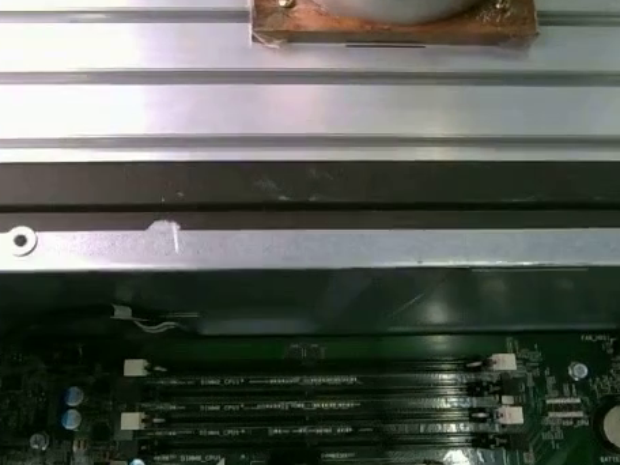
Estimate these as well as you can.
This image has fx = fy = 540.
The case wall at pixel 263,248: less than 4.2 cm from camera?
No.

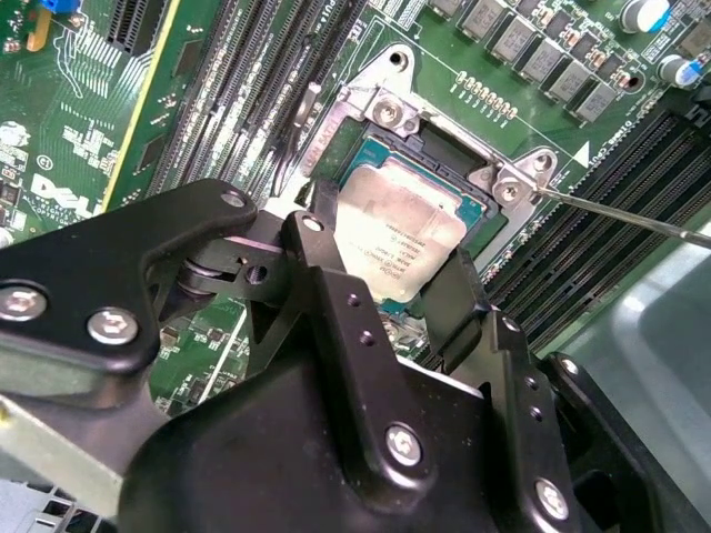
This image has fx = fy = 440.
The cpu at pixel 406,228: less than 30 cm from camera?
Yes.

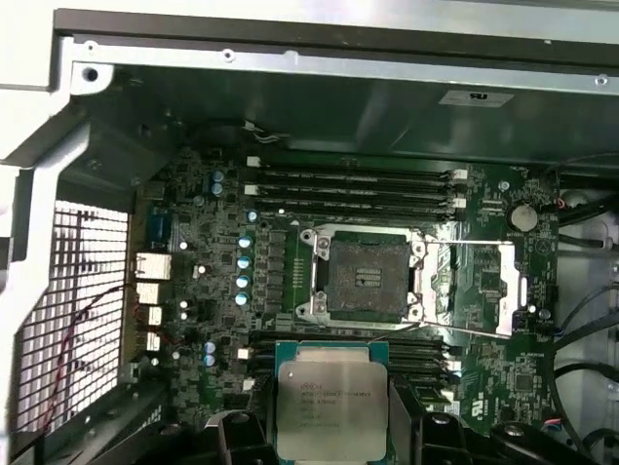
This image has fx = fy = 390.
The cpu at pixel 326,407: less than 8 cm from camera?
No.

